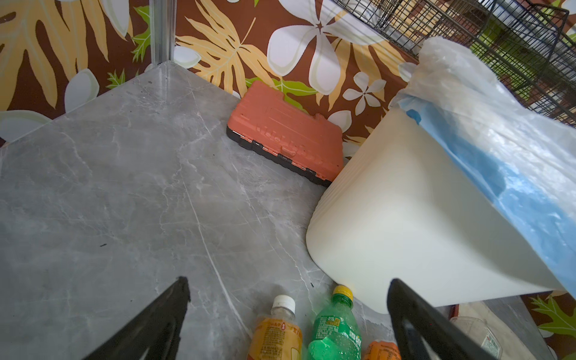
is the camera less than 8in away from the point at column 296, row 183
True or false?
False
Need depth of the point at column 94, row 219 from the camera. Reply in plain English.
It's 9.9in away.
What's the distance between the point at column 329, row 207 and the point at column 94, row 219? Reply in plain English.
Somewhere around 12.2in.
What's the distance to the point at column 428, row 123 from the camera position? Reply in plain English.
The depth is 6.2in.
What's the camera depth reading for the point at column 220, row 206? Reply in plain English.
Somewhere near 13.1in.
